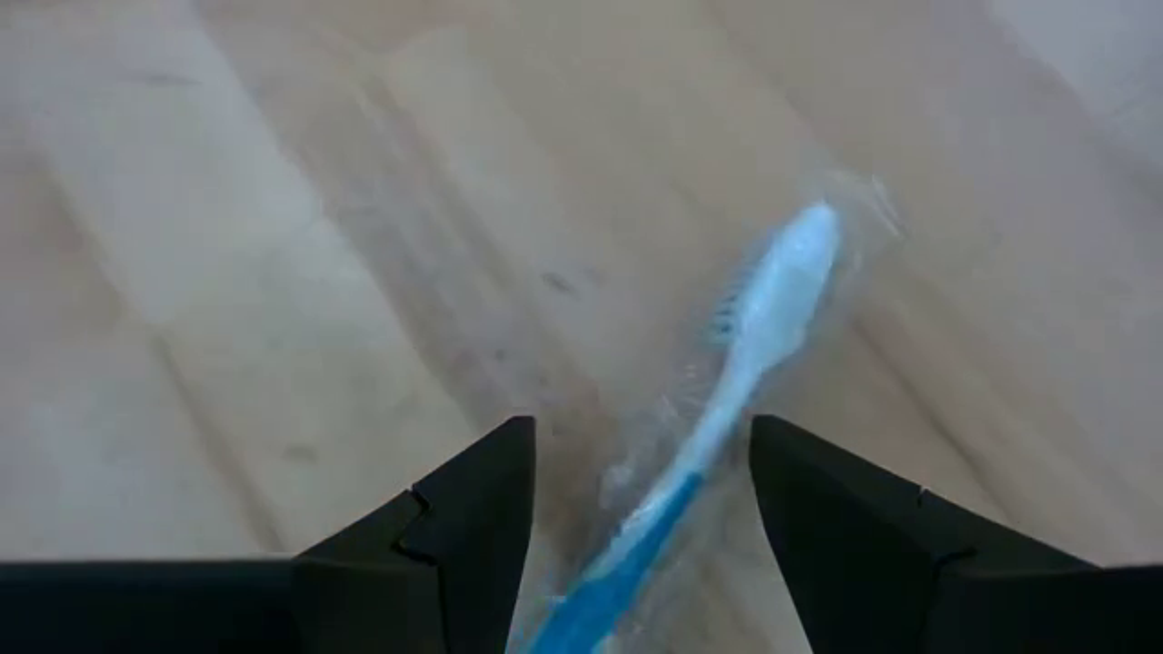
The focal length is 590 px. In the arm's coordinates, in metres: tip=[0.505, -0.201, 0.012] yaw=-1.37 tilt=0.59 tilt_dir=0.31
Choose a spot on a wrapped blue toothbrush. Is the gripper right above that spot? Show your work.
Wrapped blue toothbrush: at (727, 400)
Spot straight below the gripper: (640, 438)
Gap right in the picture ≈ 0.017 m
Gap up in the picture ≈ 0.007 m
Picture right, in the arm's axes = (cos(yaw), sin(yaw)) = (cos(-1.37), sin(-1.37)) = (0.199, -0.980)
Picture up, in the arm's axes = (-sin(yaw), cos(yaw)) = (0.980, 0.199)
Move = gap right × picture right + gap up × picture up = 0.017 × (0.199, -0.980) + 0.007 × (0.980, 0.199) = (0.010, -0.015) m
Goal = tip + move = (0.505, -0.201) + (0.010, -0.015) = (0.515, -0.216) m
Length of the move = √(0.010² + (-0.015)²) = 0.018 m
Lined up (within 0.02 m)? 0.018 < 0.02, so yes
